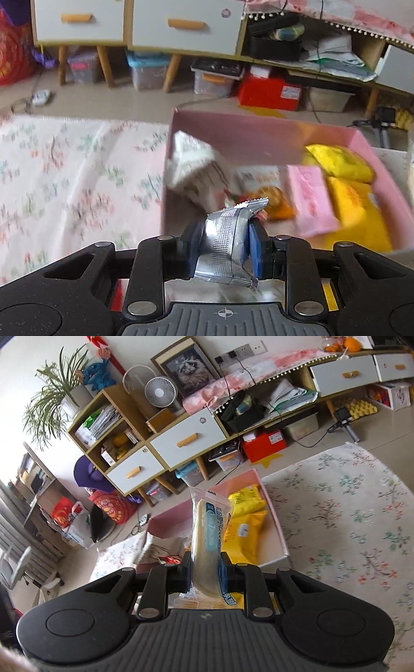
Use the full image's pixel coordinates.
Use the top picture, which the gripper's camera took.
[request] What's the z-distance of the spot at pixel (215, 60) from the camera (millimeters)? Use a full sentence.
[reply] The z-distance from the camera to the spot at pixel (215, 60) is 974mm.
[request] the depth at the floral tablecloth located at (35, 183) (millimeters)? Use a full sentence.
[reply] The floral tablecloth located at (35, 183) appears at a camera distance of 276mm.
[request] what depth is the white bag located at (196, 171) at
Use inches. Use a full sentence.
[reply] The z-distance from the camera to the white bag located at (196, 171) is 9.7in.
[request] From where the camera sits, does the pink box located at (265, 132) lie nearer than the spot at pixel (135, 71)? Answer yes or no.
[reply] yes
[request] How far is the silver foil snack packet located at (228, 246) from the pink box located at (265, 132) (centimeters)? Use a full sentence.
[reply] The vector from the silver foil snack packet located at (228, 246) to the pink box located at (265, 132) has a length of 23.8cm.
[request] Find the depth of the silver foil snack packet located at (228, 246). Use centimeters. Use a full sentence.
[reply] From the viewpoint of this photo, the silver foil snack packet located at (228, 246) is 13.0cm away.
